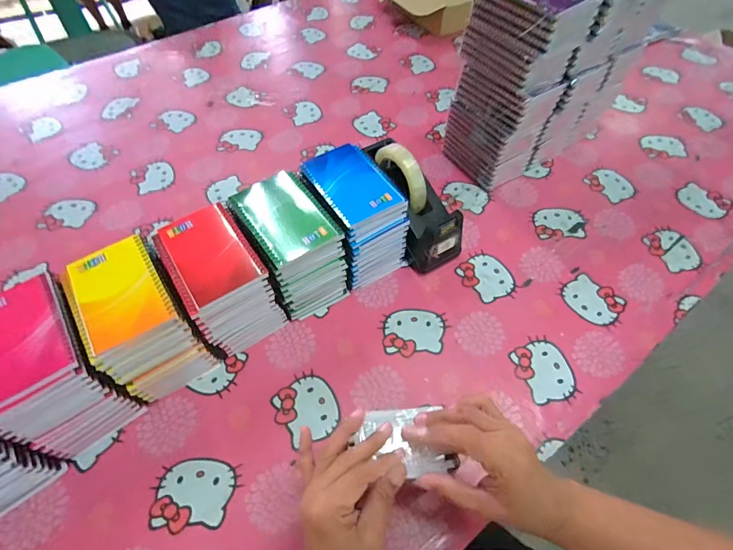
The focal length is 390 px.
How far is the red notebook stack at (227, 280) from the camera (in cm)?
50.1
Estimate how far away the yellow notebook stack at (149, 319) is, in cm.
47.0
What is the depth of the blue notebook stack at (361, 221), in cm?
56.4
